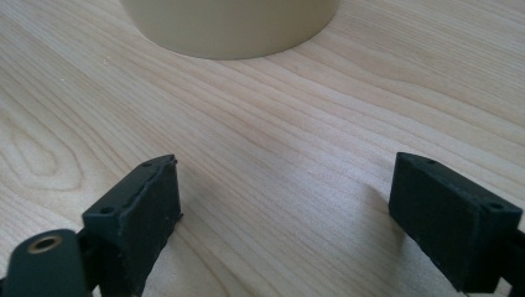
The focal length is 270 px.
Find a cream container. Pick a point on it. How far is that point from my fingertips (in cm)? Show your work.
Where the fingertips would meet: pixel (283, 169), depth ≈ 11.2 cm
Cream container: pixel (229, 24), depth ≈ 12.1 cm
Forward = object depth − fingertip depth = 12.1 − 11.2 = 0.9 cm
Right of the fingertips ≈ -2.3 cm
Down from the fingertips ≈ -6.5 cm
Total distance = √(forward² + right² + down²) = √(0.9² + (-2.3)² + (-6.5)²) = 7.0 cm
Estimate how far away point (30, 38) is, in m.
0.146
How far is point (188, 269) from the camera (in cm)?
9.1
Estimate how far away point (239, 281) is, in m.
0.090
